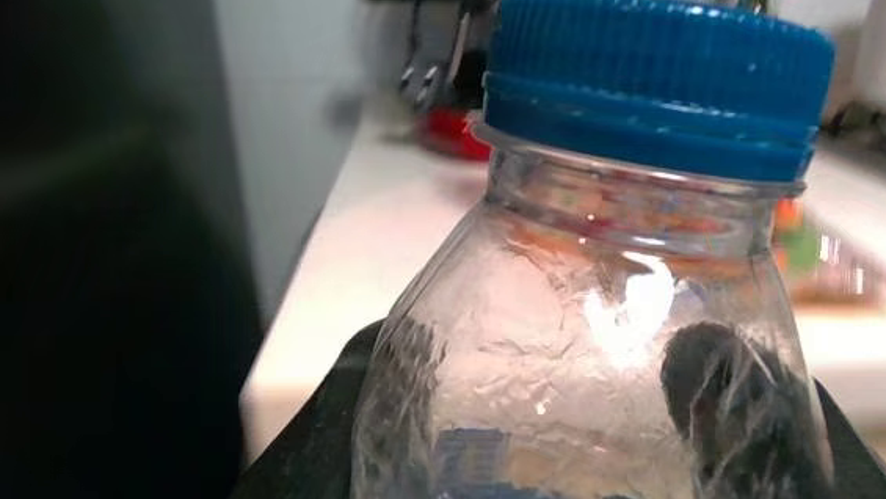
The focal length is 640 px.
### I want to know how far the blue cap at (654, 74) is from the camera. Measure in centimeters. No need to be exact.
I'd estimate 6 cm.

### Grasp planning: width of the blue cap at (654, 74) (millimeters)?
Roughly 15 mm.

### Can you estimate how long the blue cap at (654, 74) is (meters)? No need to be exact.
around 0.03 m

